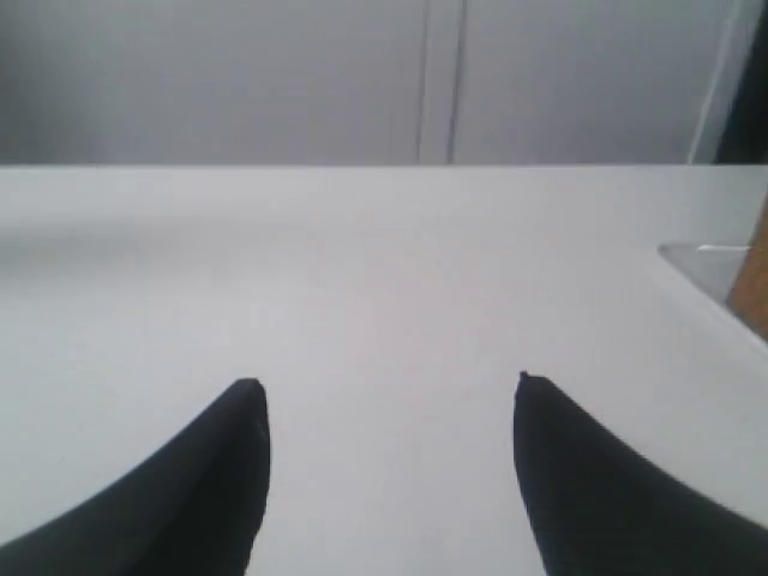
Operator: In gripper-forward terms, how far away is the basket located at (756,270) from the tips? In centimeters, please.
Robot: 28.1 cm
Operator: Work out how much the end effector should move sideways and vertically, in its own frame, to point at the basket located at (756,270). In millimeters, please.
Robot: 256 mm right, 78 mm down
